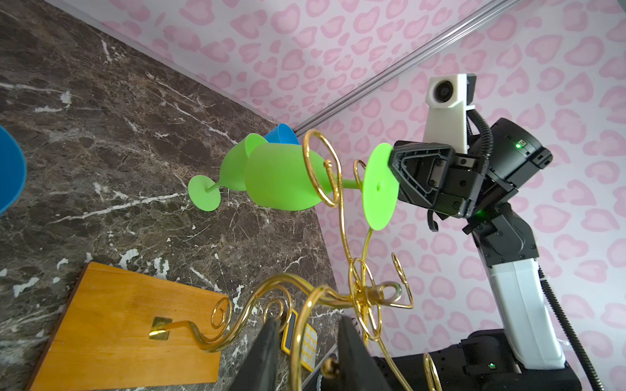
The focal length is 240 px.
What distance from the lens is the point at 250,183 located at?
0.284 meters

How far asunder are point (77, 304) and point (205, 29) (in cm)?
52.0

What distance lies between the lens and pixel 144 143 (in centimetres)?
40.5

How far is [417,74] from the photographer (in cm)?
81.5

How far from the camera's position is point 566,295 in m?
0.622

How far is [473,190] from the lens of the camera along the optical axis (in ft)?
0.808

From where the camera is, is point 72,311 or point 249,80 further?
point 249,80

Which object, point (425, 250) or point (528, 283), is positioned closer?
point (528, 283)

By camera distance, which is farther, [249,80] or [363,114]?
[363,114]

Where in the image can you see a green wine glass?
[281, 179]

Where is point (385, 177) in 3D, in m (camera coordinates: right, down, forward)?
(0.069, -0.016, 0.226)

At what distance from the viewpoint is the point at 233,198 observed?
54.4 cm

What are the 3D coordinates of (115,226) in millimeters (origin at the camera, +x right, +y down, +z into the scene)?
(-282, 41, 329)

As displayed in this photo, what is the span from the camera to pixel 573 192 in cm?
62.6

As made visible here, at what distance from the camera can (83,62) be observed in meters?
0.365

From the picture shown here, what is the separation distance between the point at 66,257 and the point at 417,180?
42.2 cm

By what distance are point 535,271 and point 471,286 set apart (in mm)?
469

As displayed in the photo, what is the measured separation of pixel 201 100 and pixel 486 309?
0.942m
